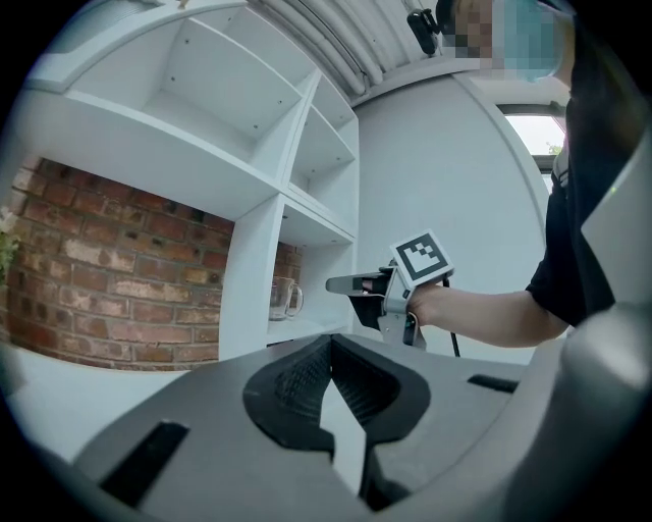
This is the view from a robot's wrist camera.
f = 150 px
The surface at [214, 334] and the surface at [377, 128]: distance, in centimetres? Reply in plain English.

Straight-line distance, the surface at [214, 334] to the surface at [377, 128]: 148.0cm.

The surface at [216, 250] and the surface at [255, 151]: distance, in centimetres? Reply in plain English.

Straight-line distance, the surface at [216, 250] to the surface at [255, 151]: 32.9cm.

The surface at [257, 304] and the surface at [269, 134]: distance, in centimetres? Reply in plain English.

Straight-line distance, the surface at [257, 304] to the surface at [269, 134]: 45.9cm.

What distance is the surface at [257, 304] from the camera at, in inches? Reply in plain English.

From where the picture was taken, the surface at [257, 304] is about 9.2in away.

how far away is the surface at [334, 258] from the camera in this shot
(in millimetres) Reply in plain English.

In this image, the depth of the surface at [334, 258] is roughly 487mm.

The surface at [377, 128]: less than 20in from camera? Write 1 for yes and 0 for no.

0

